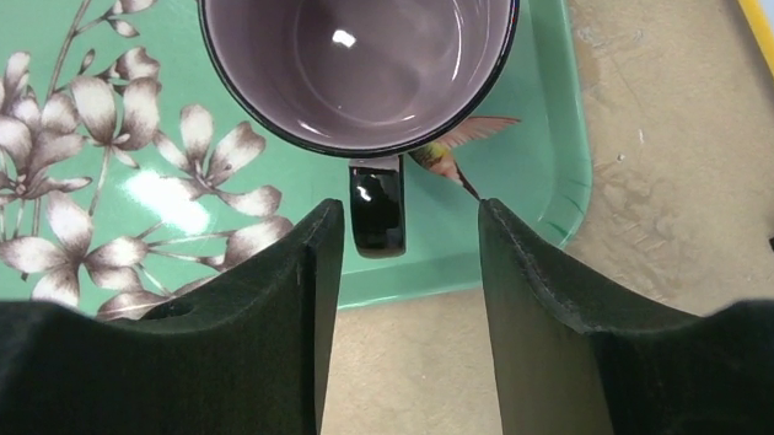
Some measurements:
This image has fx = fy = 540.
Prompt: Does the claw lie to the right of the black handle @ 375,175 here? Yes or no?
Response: yes

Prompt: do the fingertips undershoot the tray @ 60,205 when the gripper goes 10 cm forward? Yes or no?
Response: no

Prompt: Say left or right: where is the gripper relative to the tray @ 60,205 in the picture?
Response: right

